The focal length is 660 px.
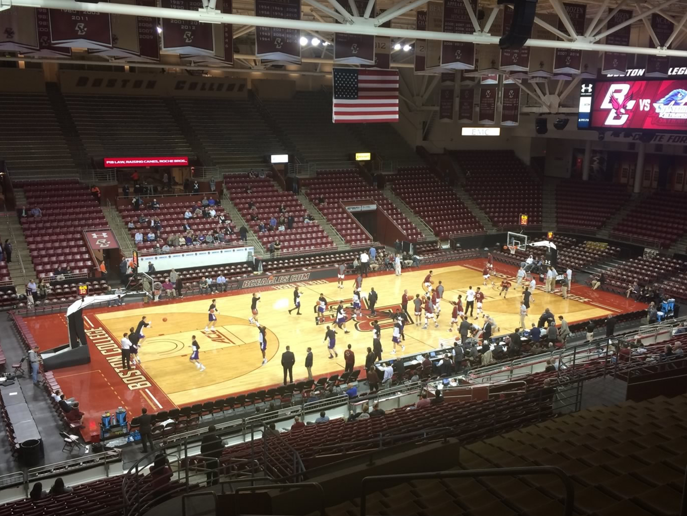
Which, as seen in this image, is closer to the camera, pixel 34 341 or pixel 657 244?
pixel 34 341

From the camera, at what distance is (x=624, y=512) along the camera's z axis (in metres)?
4.85

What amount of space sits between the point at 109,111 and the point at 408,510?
36029mm

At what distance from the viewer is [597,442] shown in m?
8.06

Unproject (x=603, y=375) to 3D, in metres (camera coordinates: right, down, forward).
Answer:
(5.80, 2.61, 14.60)

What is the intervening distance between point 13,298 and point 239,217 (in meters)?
12.1

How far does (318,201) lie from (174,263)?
32.9 feet

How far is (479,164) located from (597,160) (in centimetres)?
746

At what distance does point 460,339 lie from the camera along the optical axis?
894 inches

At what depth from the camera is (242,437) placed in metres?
15.0

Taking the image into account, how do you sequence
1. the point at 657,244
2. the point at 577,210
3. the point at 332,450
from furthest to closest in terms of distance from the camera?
the point at 577,210 > the point at 657,244 > the point at 332,450

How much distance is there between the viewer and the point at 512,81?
28811mm

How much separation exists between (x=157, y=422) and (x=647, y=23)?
1838 cm

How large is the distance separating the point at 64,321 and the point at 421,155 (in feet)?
88.3

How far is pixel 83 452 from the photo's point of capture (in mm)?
15069

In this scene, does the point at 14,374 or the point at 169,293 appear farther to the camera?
the point at 169,293

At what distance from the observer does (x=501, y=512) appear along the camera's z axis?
5.41 m

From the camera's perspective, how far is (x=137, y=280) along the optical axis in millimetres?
29162

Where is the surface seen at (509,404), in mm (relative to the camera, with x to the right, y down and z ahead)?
(3177, 2805, 12559)

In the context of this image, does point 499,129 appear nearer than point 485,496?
No

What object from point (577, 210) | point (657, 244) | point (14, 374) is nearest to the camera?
point (14, 374)

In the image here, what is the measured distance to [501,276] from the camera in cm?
3319

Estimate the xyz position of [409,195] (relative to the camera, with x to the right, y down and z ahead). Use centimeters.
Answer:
(406, -382, 4068)
